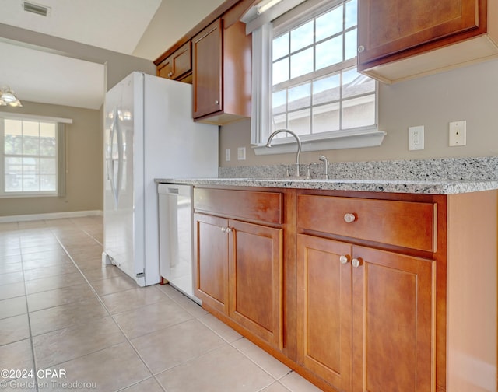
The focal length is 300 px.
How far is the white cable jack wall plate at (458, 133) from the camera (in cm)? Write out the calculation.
Edge pixels: (457, 121), (457, 146)
Actual size ~ 11.4 cm
Size in the image = 146 - 121 = 25 px
Depth = focal length * actual size / size in the image = 300 * 11.4 / 25 = 136.8 cm
